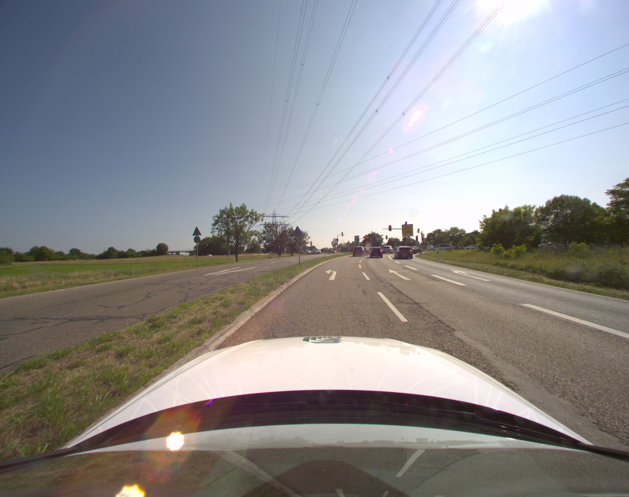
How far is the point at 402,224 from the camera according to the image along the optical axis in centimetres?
5448

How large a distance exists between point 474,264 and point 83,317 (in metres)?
20.1

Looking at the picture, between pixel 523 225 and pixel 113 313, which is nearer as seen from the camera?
pixel 113 313

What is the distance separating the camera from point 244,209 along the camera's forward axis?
3000 centimetres

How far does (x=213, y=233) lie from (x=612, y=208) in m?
48.7

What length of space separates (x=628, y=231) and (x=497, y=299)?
37432 millimetres

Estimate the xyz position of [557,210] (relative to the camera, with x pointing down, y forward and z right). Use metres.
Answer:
(-5.52, 35.48, 35.97)

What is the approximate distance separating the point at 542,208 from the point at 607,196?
698 cm

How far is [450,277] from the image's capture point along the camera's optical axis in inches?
427

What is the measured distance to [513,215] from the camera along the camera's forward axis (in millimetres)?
34371

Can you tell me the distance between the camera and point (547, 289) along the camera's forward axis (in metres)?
8.08

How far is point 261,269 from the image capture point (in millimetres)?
16845

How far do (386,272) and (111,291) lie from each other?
1233 centimetres

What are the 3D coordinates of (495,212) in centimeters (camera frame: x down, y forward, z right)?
(-547, 3734, 2806)

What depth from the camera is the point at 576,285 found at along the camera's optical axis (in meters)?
8.54

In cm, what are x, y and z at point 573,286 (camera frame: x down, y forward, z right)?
(140, 845, 915)

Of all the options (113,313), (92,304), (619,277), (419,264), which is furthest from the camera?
(419,264)

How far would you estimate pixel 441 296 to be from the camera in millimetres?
6962

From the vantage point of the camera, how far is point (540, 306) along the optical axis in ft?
18.9

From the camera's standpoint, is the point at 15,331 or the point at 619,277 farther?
the point at 619,277

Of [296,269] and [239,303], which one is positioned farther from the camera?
[296,269]

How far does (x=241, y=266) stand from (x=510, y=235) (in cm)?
3892

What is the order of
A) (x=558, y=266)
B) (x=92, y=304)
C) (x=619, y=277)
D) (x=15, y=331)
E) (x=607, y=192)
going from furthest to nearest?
(x=607, y=192), (x=558, y=266), (x=619, y=277), (x=92, y=304), (x=15, y=331)
